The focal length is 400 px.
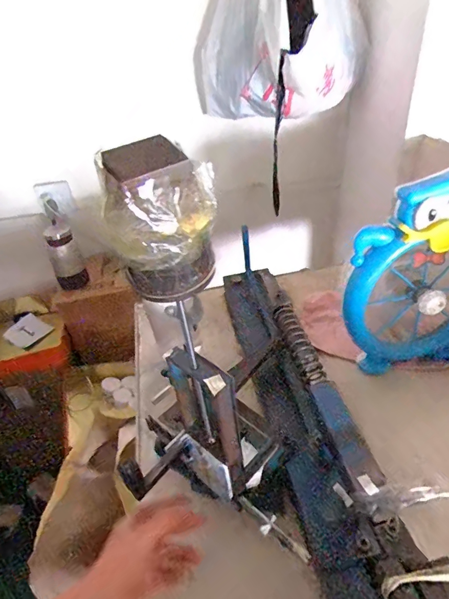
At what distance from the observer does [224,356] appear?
0.766 m

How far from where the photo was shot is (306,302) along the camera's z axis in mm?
780

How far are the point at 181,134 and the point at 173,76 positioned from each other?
161 millimetres

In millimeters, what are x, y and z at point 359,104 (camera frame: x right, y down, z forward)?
(341, -492, 999)

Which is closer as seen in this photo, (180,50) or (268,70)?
(268,70)

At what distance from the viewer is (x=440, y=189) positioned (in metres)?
0.494

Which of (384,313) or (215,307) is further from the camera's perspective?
(215,307)

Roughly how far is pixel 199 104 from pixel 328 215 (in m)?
0.522

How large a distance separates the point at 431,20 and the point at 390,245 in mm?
437

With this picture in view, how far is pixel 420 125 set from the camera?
2.554 feet

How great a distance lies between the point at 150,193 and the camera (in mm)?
205

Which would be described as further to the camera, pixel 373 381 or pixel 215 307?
pixel 215 307

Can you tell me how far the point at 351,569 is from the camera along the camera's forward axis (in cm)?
40.0

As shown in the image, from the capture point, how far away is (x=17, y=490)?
1.138 m

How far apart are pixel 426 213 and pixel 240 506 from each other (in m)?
0.425

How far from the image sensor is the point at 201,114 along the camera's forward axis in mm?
1015

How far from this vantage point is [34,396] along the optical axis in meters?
1.091

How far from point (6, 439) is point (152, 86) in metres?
0.985

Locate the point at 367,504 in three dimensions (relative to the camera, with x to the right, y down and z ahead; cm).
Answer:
(12.2, 17.5, 33.8)

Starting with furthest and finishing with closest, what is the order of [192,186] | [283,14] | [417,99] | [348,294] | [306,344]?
[417,99] > [283,14] > [348,294] > [306,344] > [192,186]

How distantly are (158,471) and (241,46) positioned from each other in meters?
0.763

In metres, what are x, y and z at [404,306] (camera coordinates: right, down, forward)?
(0.276, 0.011, 0.607)

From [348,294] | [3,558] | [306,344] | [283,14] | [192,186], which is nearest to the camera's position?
[192,186]
